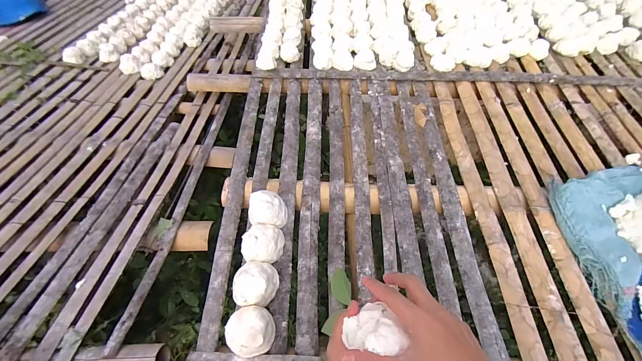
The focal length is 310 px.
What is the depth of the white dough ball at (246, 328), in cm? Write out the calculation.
Edge pixels: (249, 305), (249, 357)
Physical size ≈ 10.2 cm
Size in pixels = 357 - 305 = 52 px
Distance from the camera = focal length · physical size / size in pixels = 310 · 10.2 / 52 = 60.8 cm
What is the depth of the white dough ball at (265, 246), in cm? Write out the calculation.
Edge pixels: (241, 243), (284, 243)
Physical size ≈ 10.0 cm
Size in pixels = 284 - 241 = 43 px
Distance from the camera = focal length · physical size / size in pixels = 310 · 10.0 / 43 = 72.1 cm
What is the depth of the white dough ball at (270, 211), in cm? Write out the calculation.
Edge pixels: (248, 209), (287, 209)
Physical size ≈ 9.6 cm
Size in pixels = 287 - 248 = 39 px
Distance from the camera = focal length · physical size / size in pixels = 310 · 9.6 / 39 = 76.3 cm
